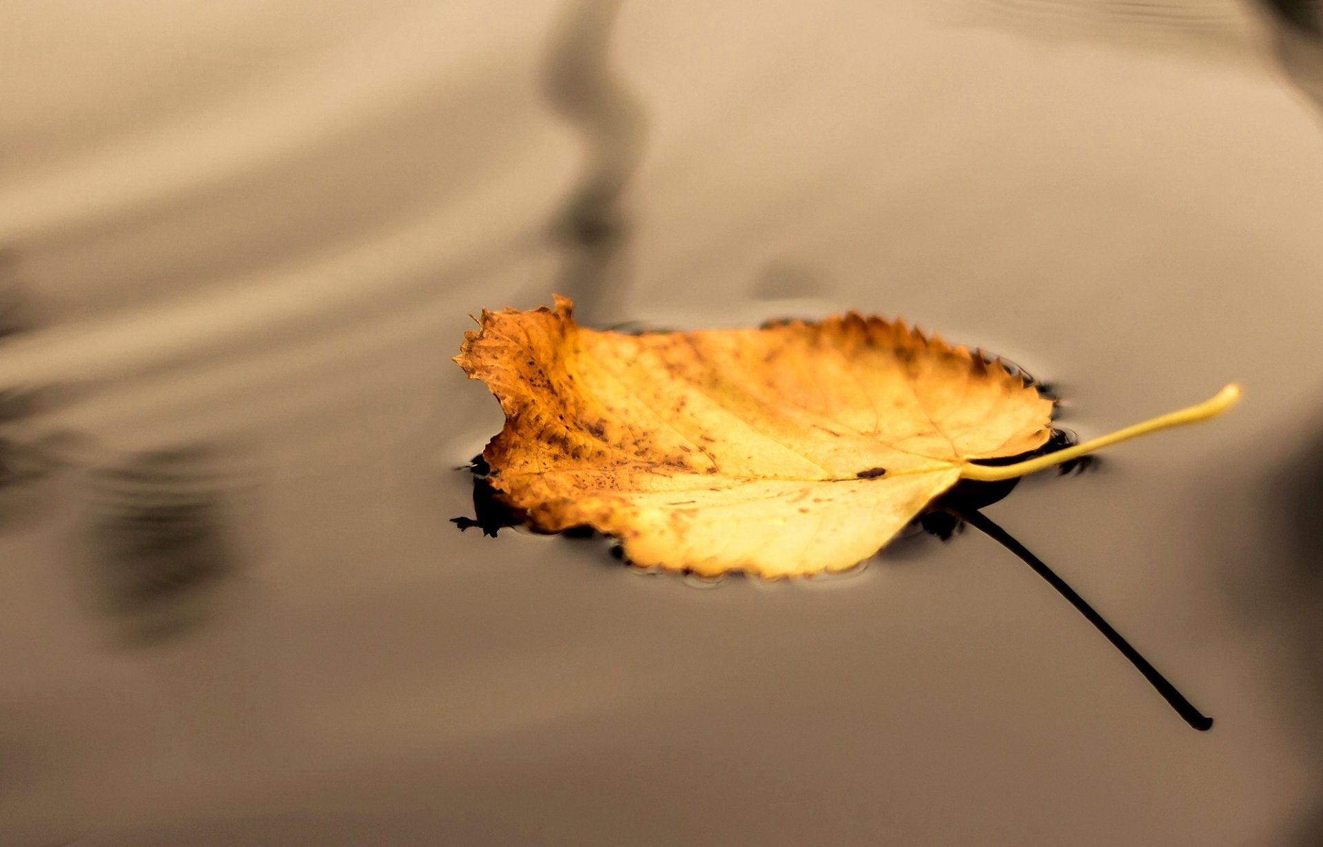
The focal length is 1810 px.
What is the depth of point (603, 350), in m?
0.233
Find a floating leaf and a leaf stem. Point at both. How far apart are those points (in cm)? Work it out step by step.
Floating leaf: at (752, 434), depth: about 22.5 cm
Leaf stem: at (1111, 438), depth: about 20.9 cm
Offset across the image: about 4.1 cm
Depth offset = 22.5 - 20.9 = 1.6 cm
Total distance = sqrt(offset across the image^2 + depth offset^2) = sqrt(4.1^2 + 1.6^2) = 4.4 cm
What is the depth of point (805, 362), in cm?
23.4
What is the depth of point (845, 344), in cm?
23.5
